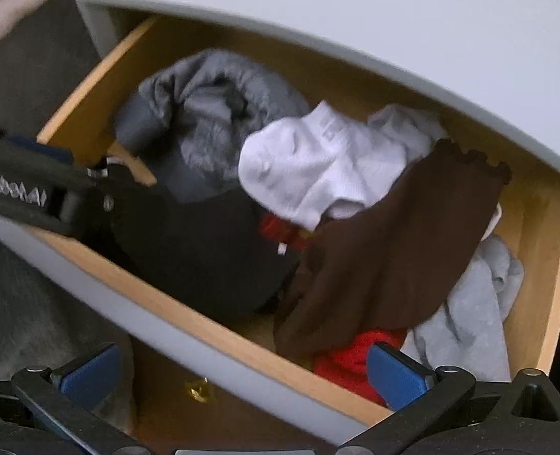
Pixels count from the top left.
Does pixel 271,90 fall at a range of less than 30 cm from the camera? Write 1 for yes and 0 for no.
1
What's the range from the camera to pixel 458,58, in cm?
~20.9 cm.
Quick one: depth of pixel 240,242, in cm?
~24.0 cm.
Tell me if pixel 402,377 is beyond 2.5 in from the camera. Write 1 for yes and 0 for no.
1
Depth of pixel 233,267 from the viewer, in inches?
~9.1 in.
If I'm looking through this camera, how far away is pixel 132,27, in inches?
~11.7 in.
